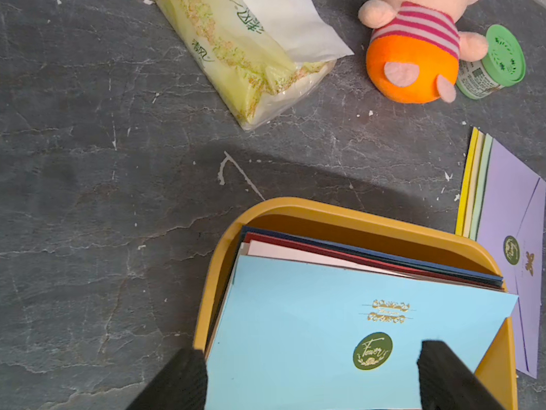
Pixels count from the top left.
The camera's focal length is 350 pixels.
What's the sideways correction so the jaws line up with the light blue paper envelope at pixel (301,331)? (in cm) Reply in plain English. Answer: My estimate is 0.7 centimeters left.
Can you confirm the shallow mustard-yellow plastic storage tray at pixel (333,215) lies to the right of the end effector? Answer: yes
fingertips to the shallow mustard-yellow plastic storage tray at pixel (333,215), forward component along the gripper's axis only? (in cm) Reply in plain English. Answer: Looks like 12.8 centimeters.
The light blue paper envelope at pixel (301,331) — how far ahead of the fingertips along the approach axis? (in cm) Reply in plain English. Answer: Around 8.6 centimeters to go.
